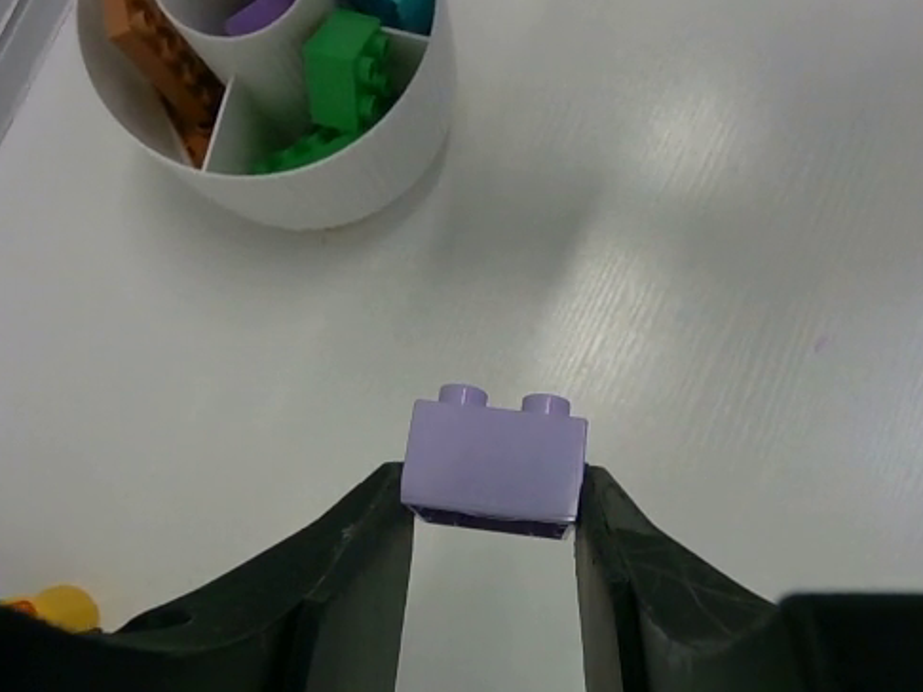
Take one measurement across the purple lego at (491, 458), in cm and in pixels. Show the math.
Real span ≈ 3.1 cm
Opposite edges: (407, 448), (583, 470)
Span in pixels = √((583 - 407)² + (470 - 448)²) = 177 px
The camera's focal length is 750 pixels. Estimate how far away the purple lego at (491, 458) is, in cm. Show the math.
Depth = focal length · real span / span in pixels = 750 · 3.1 / 177 = 13.1 cm
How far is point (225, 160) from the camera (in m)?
0.295
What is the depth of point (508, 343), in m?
0.371
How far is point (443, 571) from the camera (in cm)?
36.3
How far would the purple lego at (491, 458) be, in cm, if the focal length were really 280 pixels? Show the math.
Depth = focal length · real span / span in pixels = 280 · 3.1 / 177 = 4.9 cm
